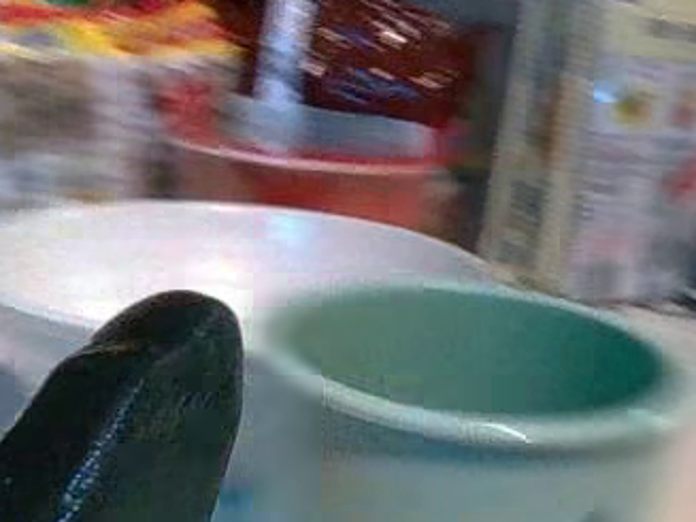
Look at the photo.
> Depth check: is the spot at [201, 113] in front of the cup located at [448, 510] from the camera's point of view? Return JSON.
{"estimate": false}
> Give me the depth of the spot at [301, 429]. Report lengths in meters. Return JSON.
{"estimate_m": 0.13}
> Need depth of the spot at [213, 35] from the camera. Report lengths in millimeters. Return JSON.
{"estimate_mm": 473}
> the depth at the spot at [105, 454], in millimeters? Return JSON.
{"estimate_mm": 69}
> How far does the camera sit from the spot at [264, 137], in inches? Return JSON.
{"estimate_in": 19}
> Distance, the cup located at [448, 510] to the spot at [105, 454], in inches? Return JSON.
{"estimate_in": 3}
